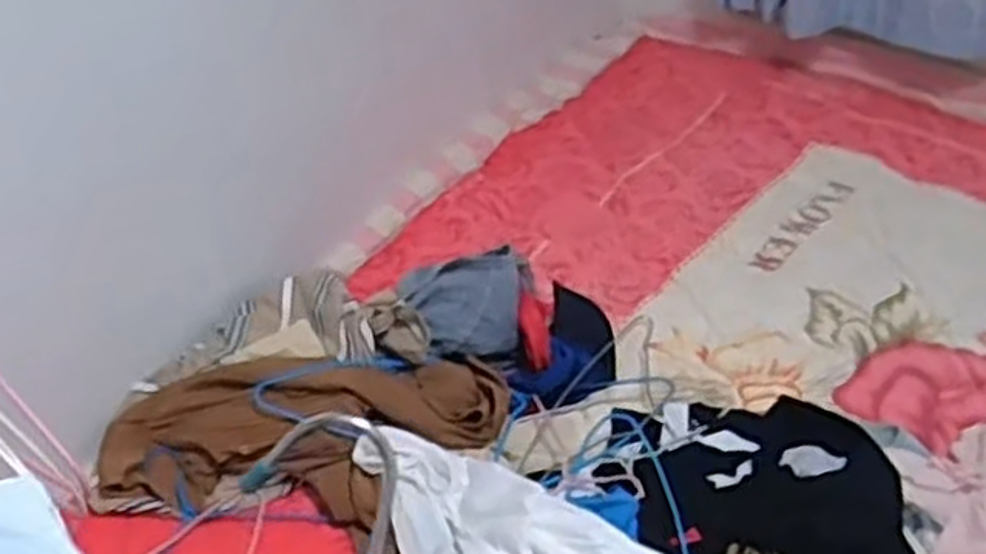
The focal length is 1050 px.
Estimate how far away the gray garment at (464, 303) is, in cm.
139.1
